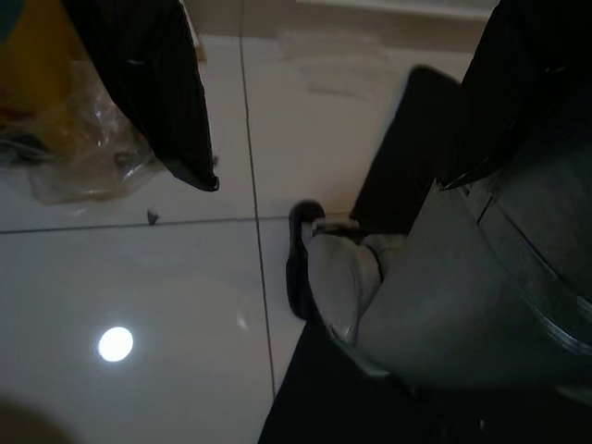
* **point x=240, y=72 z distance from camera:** 0.647 meters.
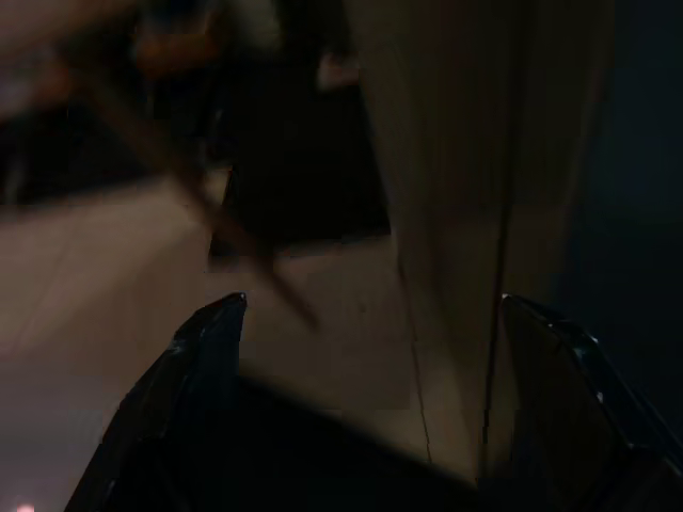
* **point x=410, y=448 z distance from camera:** 0.769 meters.
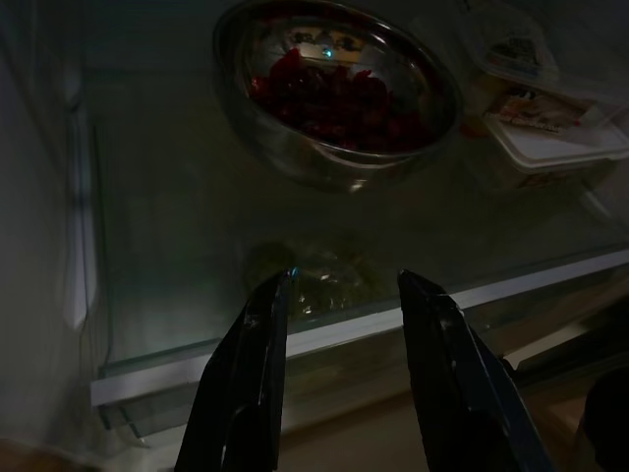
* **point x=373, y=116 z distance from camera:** 0.278 meters.
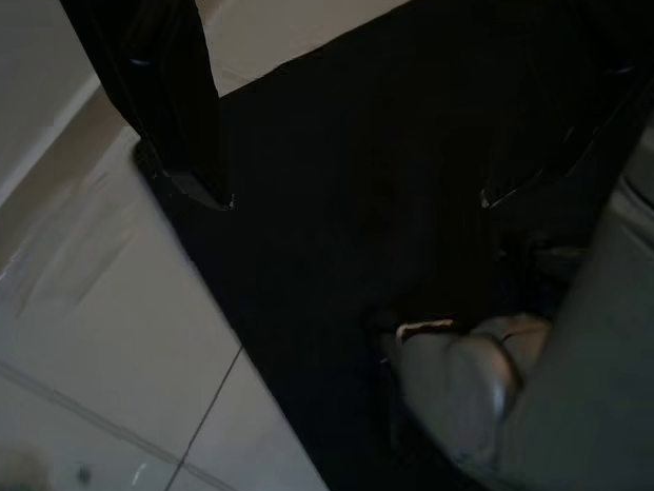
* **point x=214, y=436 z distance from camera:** 0.599 meters.
